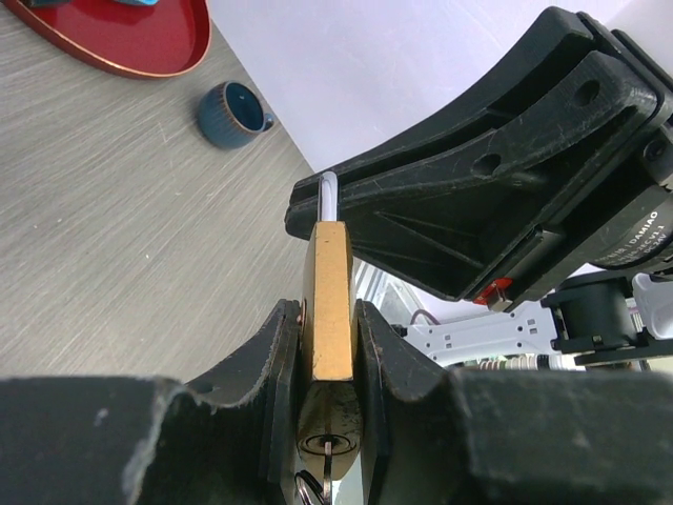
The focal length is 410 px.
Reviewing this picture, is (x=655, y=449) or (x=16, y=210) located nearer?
(x=655, y=449)

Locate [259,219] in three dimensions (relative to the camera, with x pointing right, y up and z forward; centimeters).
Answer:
(-11.7, 5.3, 61.7)

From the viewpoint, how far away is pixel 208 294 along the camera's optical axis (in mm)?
509

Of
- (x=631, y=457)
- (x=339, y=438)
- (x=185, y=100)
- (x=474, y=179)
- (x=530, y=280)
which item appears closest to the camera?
(x=631, y=457)

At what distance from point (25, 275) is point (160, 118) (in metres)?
0.255

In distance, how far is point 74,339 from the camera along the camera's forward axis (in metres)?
0.375

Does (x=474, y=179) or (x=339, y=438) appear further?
(x=474, y=179)

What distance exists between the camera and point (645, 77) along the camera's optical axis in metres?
0.116

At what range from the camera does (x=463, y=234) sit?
0.169 m

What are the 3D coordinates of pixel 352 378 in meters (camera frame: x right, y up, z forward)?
(0.003, -0.027, 0.091)

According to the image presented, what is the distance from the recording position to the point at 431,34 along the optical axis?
2.015 feet

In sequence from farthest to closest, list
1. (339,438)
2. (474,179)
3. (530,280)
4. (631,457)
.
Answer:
(530,280) > (474,179) > (339,438) > (631,457)

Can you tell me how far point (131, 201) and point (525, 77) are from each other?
434mm

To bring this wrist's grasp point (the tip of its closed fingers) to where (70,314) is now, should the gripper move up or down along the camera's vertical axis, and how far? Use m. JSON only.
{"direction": "down", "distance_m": 0.037}

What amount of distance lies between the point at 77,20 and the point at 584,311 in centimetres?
66.6

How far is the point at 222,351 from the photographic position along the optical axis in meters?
0.503

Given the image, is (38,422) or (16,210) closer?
(38,422)

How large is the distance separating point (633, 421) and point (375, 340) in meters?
0.071

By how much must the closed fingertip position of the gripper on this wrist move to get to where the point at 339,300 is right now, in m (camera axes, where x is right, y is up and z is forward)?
(0.004, 0.007, -0.046)

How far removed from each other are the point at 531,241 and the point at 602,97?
0.173 ft

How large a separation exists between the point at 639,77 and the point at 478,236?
0.240 feet

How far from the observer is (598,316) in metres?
0.467

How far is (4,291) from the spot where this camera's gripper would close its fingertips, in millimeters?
337

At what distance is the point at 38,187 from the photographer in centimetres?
38.4

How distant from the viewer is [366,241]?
0.568 ft

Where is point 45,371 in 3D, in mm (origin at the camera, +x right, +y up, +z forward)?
(-251, -101, 350)

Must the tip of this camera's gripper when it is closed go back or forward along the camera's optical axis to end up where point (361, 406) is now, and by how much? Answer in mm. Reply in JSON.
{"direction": "back", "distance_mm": 46}
